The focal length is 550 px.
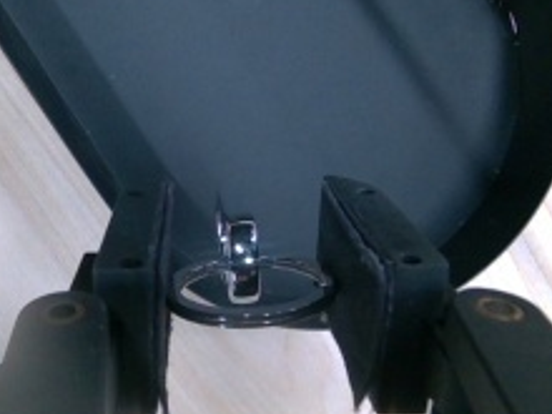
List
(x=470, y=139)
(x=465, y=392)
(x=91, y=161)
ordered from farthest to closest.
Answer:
(x=470, y=139), (x=91, y=161), (x=465, y=392)

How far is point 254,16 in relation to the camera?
7.55 inches

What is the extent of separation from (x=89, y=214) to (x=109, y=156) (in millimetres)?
23

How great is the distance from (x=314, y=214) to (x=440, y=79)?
66mm

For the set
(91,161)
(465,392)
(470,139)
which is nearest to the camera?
(465,392)

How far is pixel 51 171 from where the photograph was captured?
7.44 inches

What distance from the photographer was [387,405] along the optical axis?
0.085 m

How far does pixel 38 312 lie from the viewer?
2.70 inches

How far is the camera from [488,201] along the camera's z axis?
212 mm

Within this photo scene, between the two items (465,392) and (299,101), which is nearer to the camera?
(465,392)

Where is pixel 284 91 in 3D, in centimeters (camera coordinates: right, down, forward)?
(0.3, -4.2, 19.8)

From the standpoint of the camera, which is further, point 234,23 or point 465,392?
point 234,23

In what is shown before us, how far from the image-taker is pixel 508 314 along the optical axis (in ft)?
0.245

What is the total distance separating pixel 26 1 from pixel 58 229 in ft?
0.269

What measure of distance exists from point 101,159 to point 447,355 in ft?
0.487

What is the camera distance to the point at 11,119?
18.4 cm

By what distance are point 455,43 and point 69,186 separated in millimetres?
149

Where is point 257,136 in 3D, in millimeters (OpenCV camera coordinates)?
(-7, -26, 199)

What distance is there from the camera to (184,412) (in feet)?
0.692

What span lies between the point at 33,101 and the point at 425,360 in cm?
16.0

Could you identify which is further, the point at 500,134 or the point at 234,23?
the point at 500,134

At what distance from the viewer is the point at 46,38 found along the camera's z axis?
181 mm

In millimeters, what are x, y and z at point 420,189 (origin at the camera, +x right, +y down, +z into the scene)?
(52, -7, 211)
